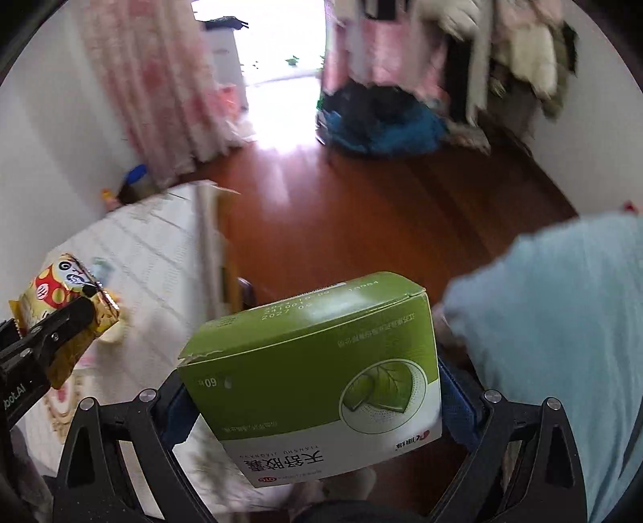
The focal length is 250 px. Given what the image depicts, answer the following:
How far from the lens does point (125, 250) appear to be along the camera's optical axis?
339 millimetres

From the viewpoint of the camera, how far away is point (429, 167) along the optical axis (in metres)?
1.052

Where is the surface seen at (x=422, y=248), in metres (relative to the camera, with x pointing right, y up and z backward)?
(0.358, 0.085, -0.821)

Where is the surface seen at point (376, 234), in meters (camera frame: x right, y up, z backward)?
(0.196, 0.136, -0.856)

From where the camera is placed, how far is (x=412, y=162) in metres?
1.068

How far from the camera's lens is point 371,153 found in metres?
0.991

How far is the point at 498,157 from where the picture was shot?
113.8 centimetres

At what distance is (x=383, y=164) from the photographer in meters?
1.060

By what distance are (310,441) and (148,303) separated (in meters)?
0.319

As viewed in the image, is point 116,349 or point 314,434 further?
point 116,349

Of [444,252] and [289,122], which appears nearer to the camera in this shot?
[444,252]

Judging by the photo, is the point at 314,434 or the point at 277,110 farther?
the point at 277,110

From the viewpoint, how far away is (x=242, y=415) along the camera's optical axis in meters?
0.074

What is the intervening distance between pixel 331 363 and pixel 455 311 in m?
0.278

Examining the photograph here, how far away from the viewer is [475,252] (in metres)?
0.809

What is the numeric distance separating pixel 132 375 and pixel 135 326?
7.1cm

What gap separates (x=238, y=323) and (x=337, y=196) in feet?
3.039
